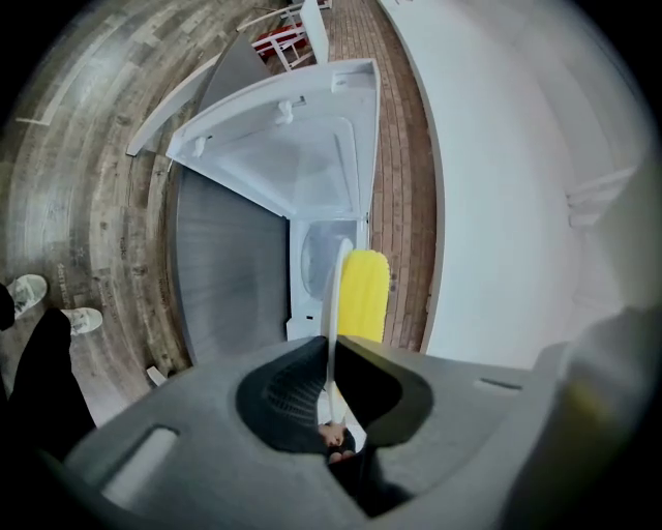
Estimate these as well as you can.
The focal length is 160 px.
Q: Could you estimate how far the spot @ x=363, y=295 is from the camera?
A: Maybe 141 millimeters.
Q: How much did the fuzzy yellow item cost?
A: The photo doesn't show its price, so I can't tell.
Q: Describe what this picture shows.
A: A wide-angle view from a gripper shows it holding a thin white item with a fuzzy yellow part, in front of a white appliance-like box with its lid raised, with wood-look flooring and a person's feet to the left.
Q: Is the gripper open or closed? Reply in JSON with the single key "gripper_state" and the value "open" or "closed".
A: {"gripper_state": "closed"}
